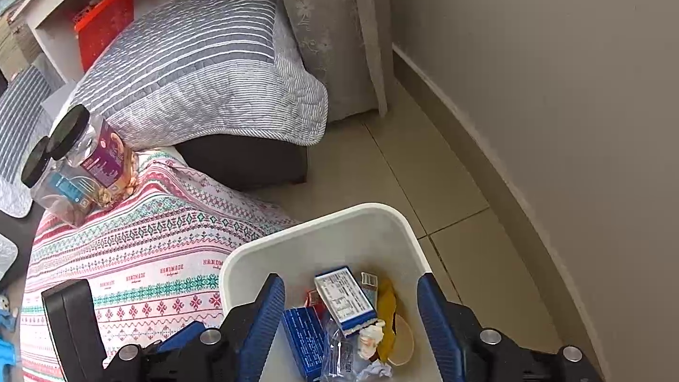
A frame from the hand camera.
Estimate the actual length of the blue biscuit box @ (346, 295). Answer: 93 millimetres
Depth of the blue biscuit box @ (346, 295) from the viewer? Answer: 400 millimetres
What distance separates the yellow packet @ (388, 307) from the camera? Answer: 425 millimetres
